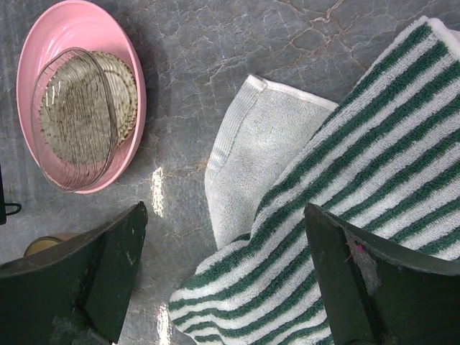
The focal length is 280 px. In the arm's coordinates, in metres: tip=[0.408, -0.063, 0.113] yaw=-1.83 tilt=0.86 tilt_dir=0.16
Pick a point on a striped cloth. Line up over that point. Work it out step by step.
Striped cloth: pixel (379, 164)
Spot straight below the gripper: (264, 192)
Gap right in the image ≈ 0.076 m
Gap up in the image ≈ 0.022 m
Image right, in the arm's axes = (cos(yaw), sin(yaw)) = (cos(-1.83), sin(-1.83)) = (-0.256, -0.967)
Image up, in the arm's axes = (-sin(yaw), cos(yaw)) = (0.967, -0.256)
Move = gap right * image right + gap up * image up = 0.076 * (-0.256, -0.967) + 0.022 * (0.967, -0.256) = (0.002, -0.079) m
Target = tip + move = (0.408, -0.063) + (0.002, -0.079) = (0.410, -0.142) m
Length of the move = sqrt(0.002^2 + (-0.079)^2) = 0.079 m
Lined up already (within 0.02 m)? 0.079 >= 0.02, so no
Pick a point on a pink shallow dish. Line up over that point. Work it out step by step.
Pink shallow dish: pixel (74, 23)
Spot straight below the gripper: (264, 192)
Gap right in the image ≈ -0.218 m
Gap up in the image ≈ 0.168 m
Image right, in the arm's axes = (cos(yaw), sin(yaw)) = (cos(-1.83), sin(-1.83)) = (-0.256, -0.967)
Image up, in the arm's axes = (-sin(yaw), cos(yaw)) = (0.967, -0.256)
Move = gap right * image right + gap up * image up = -0.218 * (-0.256, -0.967) + 0.168 * (0.967, -0.256) = (0.218, 0.168) m
Target = tip + move = (0.408, -0.063) + (0.218, 0.168) = (0.626, 0.105) m
Length of the move = sqrt(0.218^2 + 0.168^2) = 0.275 m
Lined up already (within 0.02 m)? 0.275 >= 0.02, so no
